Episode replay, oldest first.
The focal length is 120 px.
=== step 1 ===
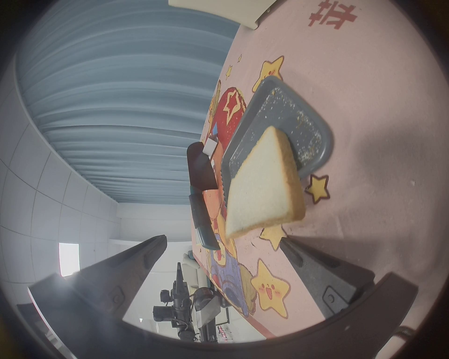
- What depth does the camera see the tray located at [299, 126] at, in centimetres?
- The tray located at [299, 126] sits 7.9 cm from the camera.
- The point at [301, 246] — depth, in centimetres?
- The image puts the point at [301, 246] at a depth of 7.4 cm.
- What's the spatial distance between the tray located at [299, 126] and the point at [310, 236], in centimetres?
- In the real scene, the tray located at [299, 126] and the point at [310, 236] are separated by 8.2 cm, point to point.
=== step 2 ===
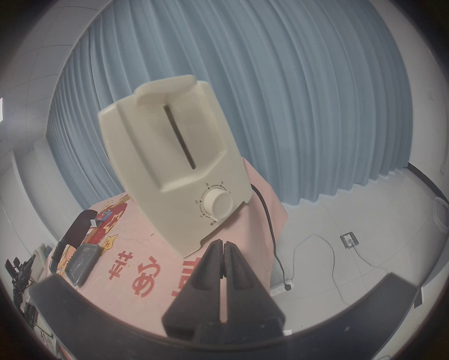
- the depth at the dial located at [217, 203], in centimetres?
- From where the picture was taken, the dial located at [217, 203] is about 11.2 cm away.
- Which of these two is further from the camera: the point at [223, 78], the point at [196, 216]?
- Comparing the point at [196, 216] and the point at [223, 78], the more distant object is the point at [223, 78].
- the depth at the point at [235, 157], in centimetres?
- The range from the camera to the point at [235, 157] is 13.5 cm.
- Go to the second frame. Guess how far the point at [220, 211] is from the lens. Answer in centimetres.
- Judging by eye, the point at [220, 211] is 11.6 cm from the camera.
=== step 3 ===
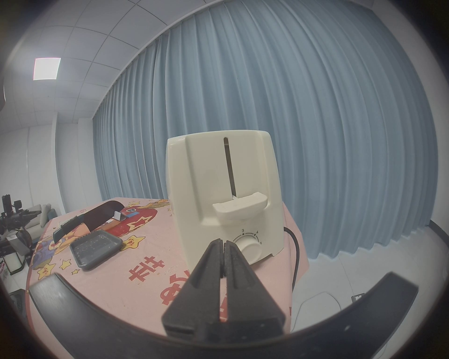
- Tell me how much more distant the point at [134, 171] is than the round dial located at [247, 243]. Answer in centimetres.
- From the viewpoint, the point at [134, 171] is farther than the round dial located at [247, 243] by approximately 135.1 cm.
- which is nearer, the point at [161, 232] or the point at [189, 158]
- When the point at [161, 232] and the point at [189, 158] are compared by distance to the camera, the closer is the point at [189, 158].
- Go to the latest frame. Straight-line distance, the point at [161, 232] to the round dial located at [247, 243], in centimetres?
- The Euclidean distance from the point at [161, 232] to the round dial located at [247, 243] measures 22.6 cm.
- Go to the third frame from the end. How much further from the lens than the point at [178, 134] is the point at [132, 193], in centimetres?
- The depth gap between the point at [178, 134] and the farther point at [132, 193] is 135.8 cm.
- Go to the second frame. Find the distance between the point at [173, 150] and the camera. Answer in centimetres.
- The depth of the point at [173, 150] is 10.0 cm.
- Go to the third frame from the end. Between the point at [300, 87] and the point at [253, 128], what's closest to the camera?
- Between the point at [300, 87] and the point at [253, 128], the one more in the foreground is the point at [300, 87].
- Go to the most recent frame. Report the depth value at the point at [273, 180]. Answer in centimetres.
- Looking through the camera, the point at [273, 180] is about 13.0 cm away.
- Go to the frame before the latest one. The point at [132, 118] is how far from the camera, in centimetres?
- The camera sees the point at [132, 118] at a depth of 7.7 cm.
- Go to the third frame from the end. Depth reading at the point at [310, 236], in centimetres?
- The distance from the camera to the point at [310, 236] is 7.1 cm.
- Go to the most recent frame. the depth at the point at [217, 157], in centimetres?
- The point at [217, 157] appears at a camera distance of 11.4 cm.
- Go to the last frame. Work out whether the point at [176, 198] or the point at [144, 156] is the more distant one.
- Between the point at [176, 198] and the point at [144, 156], the one lying at greater depth is the point at [144, 156].
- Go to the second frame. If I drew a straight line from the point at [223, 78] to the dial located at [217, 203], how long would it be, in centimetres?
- The Euclidean distance from the point at [223, 78] to the dial located at [217, 203] measures 82.5 cm.
